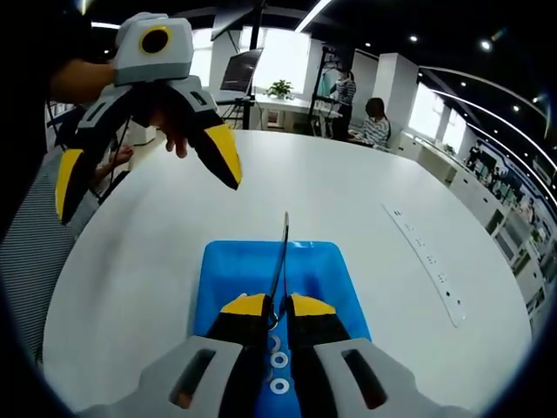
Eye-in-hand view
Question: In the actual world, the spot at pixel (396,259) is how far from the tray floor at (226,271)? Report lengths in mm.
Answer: Around 239 millimetres.

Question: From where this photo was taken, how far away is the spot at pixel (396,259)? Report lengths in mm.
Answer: That's 234 millimetres.

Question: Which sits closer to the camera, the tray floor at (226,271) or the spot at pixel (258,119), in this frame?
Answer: The tray floor at (226,271) is the nearer one.

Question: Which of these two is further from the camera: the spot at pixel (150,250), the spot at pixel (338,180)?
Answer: That would be the spot at pixel (338,180).

